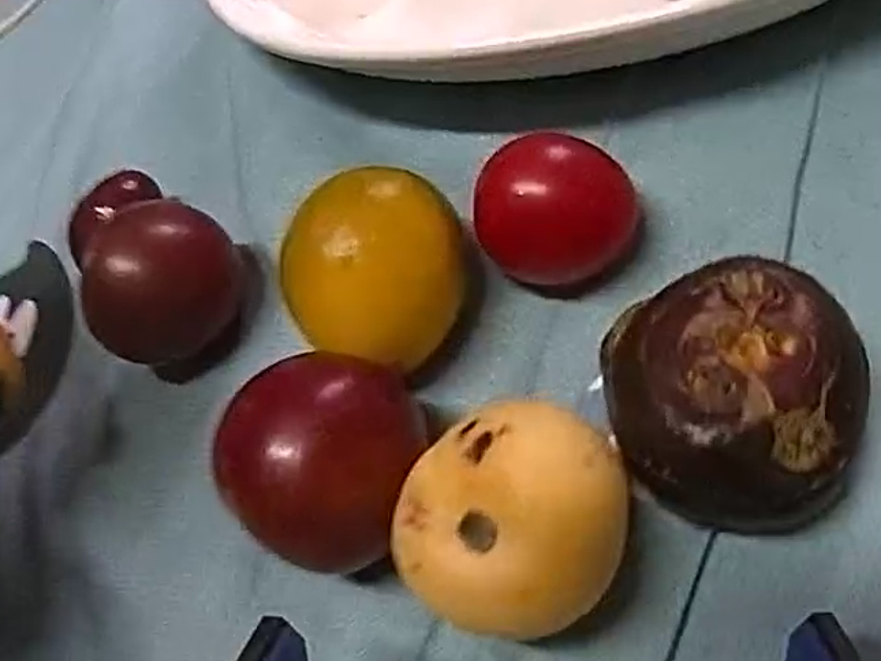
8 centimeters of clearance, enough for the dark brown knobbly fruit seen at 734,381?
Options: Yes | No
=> Yes
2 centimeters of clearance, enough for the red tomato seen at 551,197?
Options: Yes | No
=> No
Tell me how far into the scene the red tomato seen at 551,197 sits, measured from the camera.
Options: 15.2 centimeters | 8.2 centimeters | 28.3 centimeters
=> 15.2 centimeters
